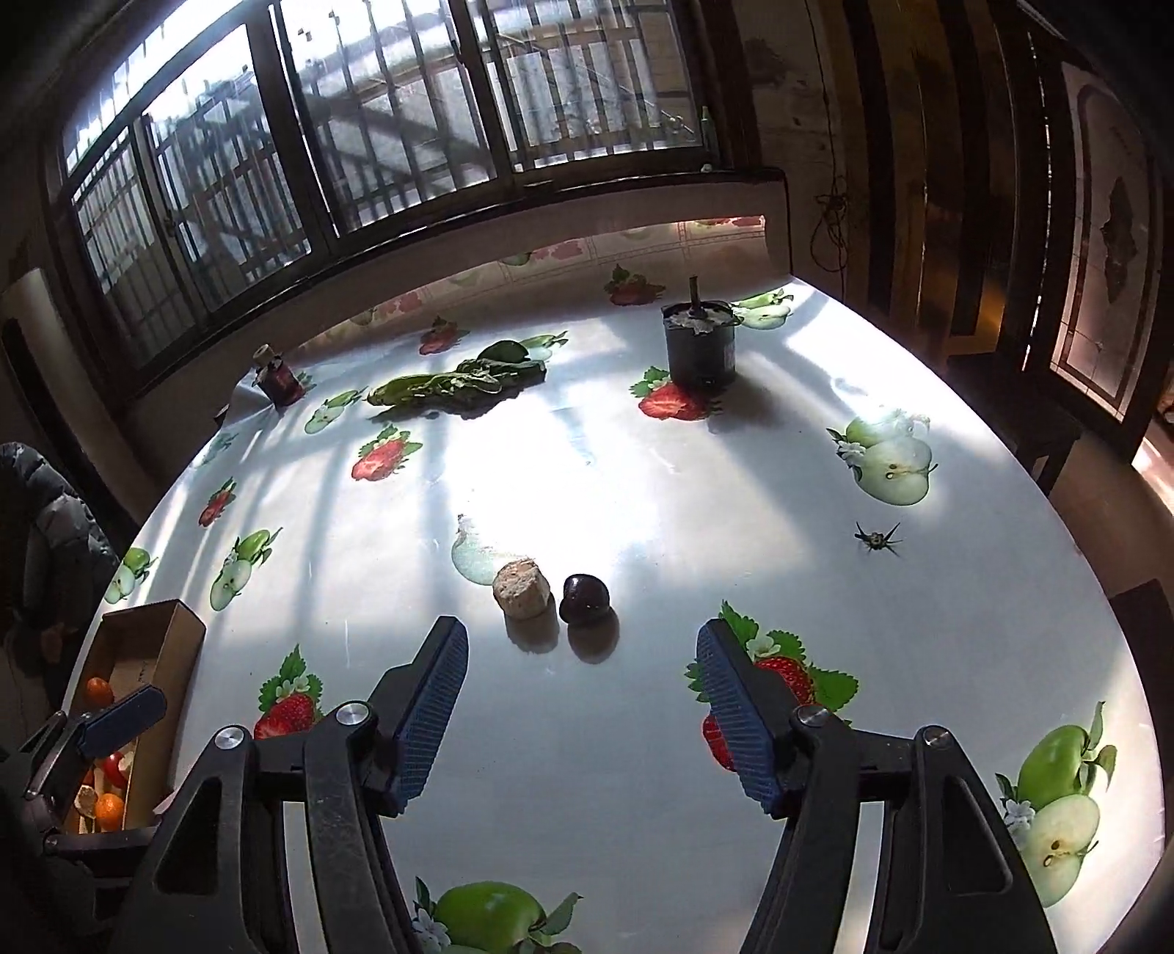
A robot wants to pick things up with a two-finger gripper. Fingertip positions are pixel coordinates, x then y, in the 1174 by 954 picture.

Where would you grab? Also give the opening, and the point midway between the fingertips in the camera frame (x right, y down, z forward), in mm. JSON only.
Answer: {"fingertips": [[580, 661], [590, 559]], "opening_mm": 61, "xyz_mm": [3, 51, 226]}

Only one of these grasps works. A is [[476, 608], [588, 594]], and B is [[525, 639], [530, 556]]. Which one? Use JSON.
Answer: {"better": "B", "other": "blocked"}

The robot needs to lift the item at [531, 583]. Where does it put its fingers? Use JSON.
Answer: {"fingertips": [[518, 647], [530, 550]]}

